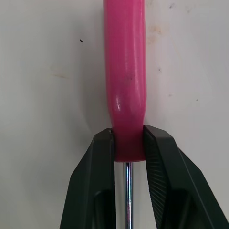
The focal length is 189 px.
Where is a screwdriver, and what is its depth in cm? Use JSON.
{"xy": [124, 71], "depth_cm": 8.4}
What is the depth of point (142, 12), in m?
0.083
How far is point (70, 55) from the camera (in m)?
0.102
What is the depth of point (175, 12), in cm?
10.0
